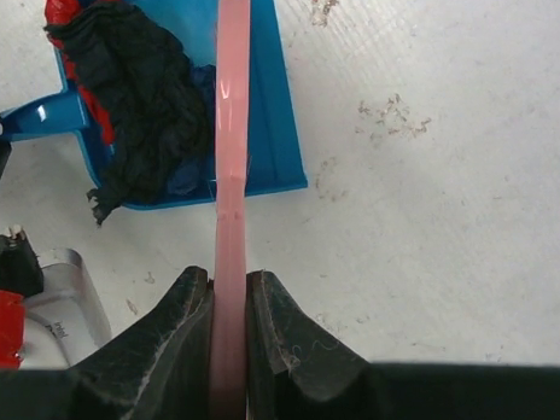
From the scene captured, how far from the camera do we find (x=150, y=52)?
0.838ft

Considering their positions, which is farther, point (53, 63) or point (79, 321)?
point (53, 63)

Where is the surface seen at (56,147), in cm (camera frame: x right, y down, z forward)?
(-13.1, -3.6, 29.7)

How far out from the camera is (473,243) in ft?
0.998

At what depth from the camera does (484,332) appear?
321 millimetres

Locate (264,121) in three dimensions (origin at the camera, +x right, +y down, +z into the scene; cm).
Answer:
(-0.9, -4.8, 28.3)

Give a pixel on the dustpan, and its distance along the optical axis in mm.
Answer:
(273, 116), 283 mm

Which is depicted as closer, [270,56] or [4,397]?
[4,397]

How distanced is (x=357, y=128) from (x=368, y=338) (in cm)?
12.9

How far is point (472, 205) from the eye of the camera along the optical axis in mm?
298

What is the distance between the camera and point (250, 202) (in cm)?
30.2

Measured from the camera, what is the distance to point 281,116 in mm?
282

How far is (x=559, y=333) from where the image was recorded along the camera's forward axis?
0.319 m

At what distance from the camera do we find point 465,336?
322mm

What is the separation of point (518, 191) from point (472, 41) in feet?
0.277

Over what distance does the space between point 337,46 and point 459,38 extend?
6.1 centimetres

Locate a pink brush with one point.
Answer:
(229, 105)

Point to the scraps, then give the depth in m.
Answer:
(149, 105), 0.262 m

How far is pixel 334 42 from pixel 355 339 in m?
0.175

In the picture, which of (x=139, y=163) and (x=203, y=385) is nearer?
(x=203, y=385)
